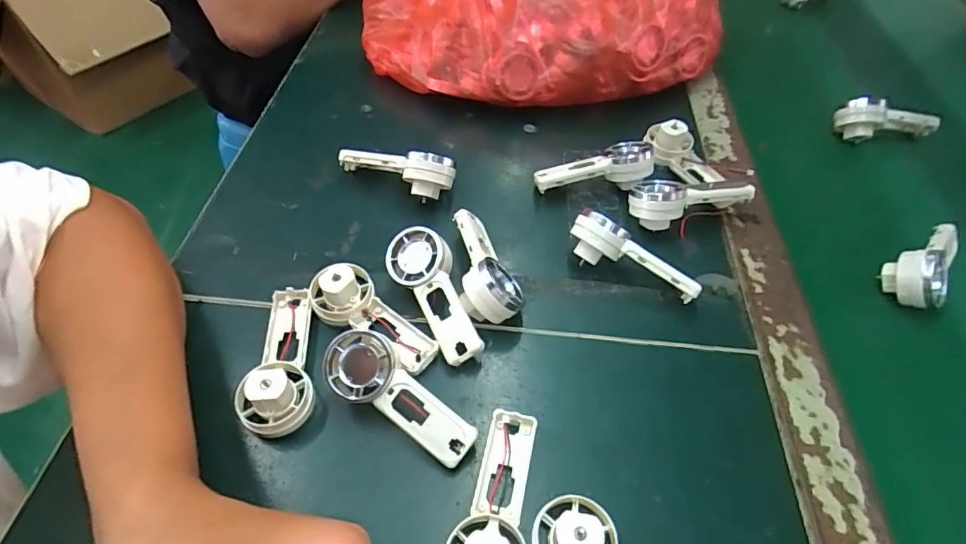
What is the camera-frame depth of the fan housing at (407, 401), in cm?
28.0
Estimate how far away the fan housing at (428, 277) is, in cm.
31.8
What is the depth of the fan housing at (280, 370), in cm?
29.3
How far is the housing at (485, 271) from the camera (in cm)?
33.7
